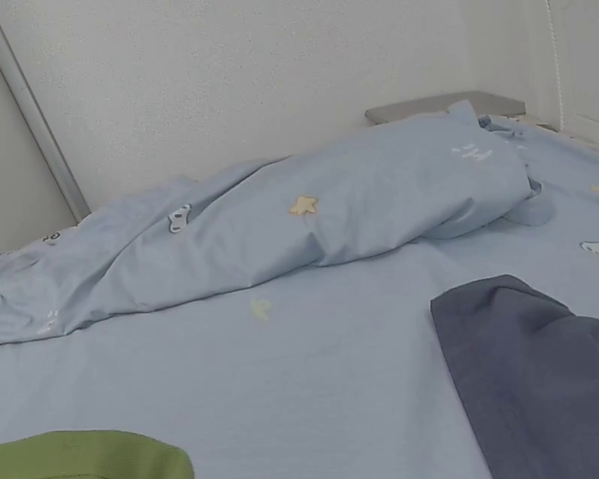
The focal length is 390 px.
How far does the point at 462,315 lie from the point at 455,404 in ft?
0.25

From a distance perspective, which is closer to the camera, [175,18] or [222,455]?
[222,455]

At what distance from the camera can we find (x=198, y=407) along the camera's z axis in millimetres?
277

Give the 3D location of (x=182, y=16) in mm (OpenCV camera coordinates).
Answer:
(-338, -774, 1260)

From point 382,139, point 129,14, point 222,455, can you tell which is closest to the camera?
point 222,455

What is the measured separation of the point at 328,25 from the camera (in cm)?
129.5

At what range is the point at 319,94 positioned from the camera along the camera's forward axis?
137.6 cm

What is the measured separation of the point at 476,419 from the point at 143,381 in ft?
0.89

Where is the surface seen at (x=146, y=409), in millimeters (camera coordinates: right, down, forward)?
(-122, 138, 283)

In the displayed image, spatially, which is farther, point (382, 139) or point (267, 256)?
point (382, 139)

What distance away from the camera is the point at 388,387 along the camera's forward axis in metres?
0.27

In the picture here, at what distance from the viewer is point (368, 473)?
0.21m

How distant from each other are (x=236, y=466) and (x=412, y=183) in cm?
36.3

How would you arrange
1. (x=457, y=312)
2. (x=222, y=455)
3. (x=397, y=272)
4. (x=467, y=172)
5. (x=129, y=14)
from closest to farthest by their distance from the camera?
(x=222, y=455), (x=457, y=312), (x=397, y=272), (x=467, y=172), (x=129, y=14)

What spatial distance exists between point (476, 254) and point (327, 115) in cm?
107.4

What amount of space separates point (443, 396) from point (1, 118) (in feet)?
5.22

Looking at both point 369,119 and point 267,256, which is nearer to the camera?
point 267,256

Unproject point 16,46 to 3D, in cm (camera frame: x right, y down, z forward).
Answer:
(-97.9, -81.7, 121.9)

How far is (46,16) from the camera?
1.20m

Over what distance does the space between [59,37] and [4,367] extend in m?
1.34

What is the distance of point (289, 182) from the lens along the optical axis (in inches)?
20.94

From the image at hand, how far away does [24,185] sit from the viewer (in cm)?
122.0

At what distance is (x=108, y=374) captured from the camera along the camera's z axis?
33.6 cm
